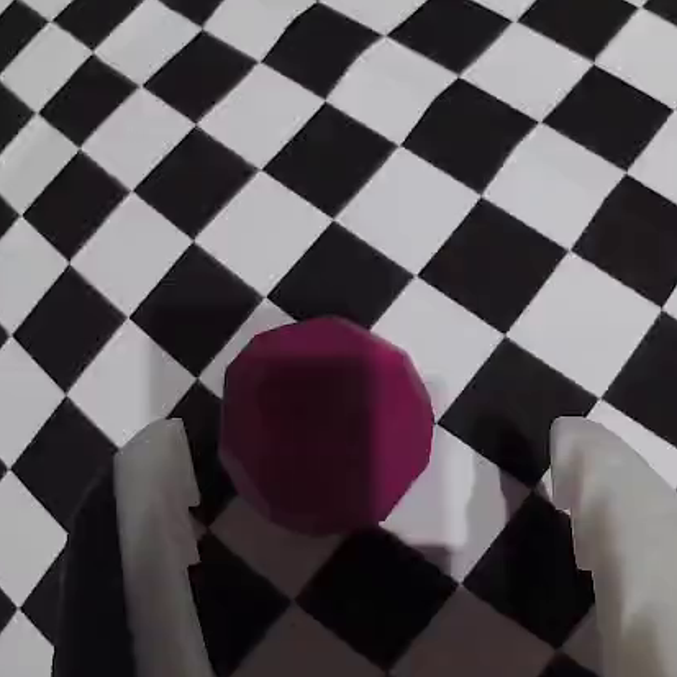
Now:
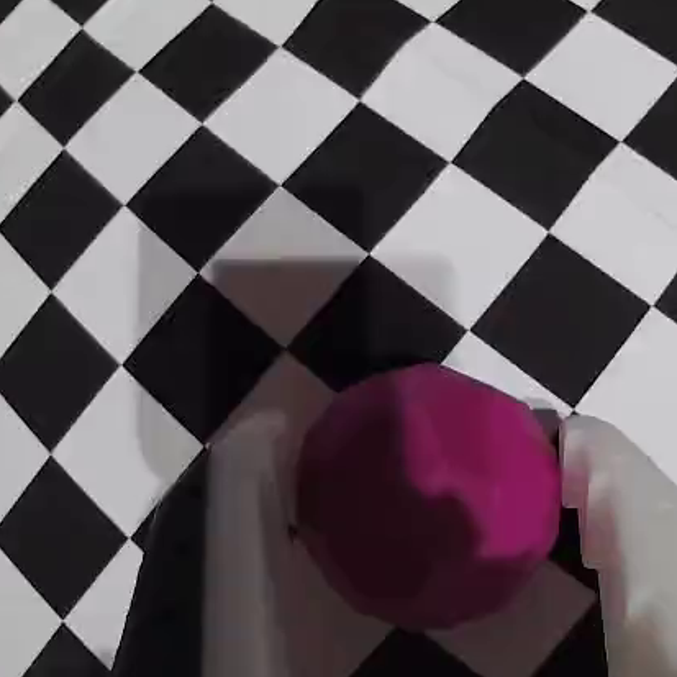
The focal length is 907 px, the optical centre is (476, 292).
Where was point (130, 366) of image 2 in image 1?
[136, 318]
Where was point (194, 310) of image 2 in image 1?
[189, 271]
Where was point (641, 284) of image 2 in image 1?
[559, 233]
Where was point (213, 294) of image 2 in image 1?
[206, 257]
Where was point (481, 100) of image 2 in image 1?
[423, 96]
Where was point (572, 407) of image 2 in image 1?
[504, 333]
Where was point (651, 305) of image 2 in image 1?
[568, 250]
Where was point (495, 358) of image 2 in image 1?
[439, 297]
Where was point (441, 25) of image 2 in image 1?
[392, 38]
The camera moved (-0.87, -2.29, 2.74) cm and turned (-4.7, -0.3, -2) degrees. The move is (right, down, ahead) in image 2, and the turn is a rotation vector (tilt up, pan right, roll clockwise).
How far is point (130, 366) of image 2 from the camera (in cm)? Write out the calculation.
Same point in image 1: (136, 318)
Lens distortion: too large to triangulate
Depth by eye: about 13.8 cm
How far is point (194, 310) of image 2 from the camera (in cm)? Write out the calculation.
Same point in image 1: (189, 271)
Lens distortion: too large to triangulate
Depth by eye: about 14.1 cm
